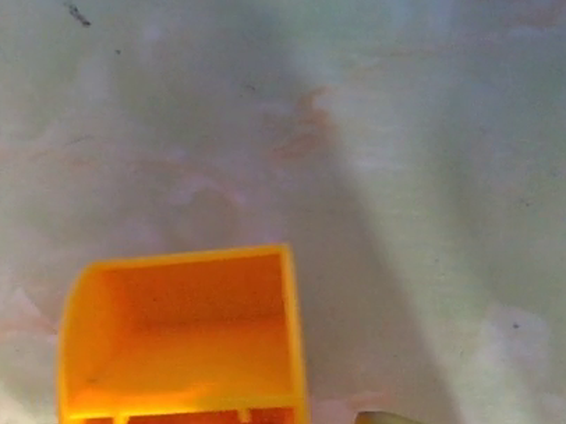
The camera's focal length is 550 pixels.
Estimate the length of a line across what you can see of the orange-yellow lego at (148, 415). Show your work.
Actual size ≈ 3.1 cm
Opposite edges: (61, 423), (305, 403)
Apparent size = √((305 - 61)² + (423 - 403)²) = 245 px
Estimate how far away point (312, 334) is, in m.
0.107
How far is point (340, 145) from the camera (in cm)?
10.2
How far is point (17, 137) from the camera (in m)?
0.109
